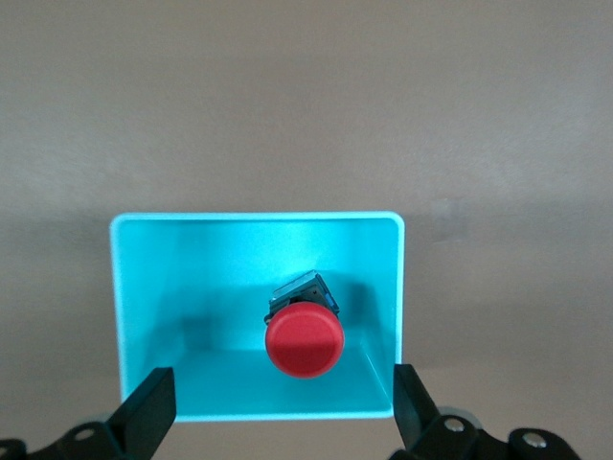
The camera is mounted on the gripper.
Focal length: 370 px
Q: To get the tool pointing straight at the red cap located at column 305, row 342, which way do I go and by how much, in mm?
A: right: 8, then up: 9
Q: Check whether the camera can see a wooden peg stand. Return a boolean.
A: False
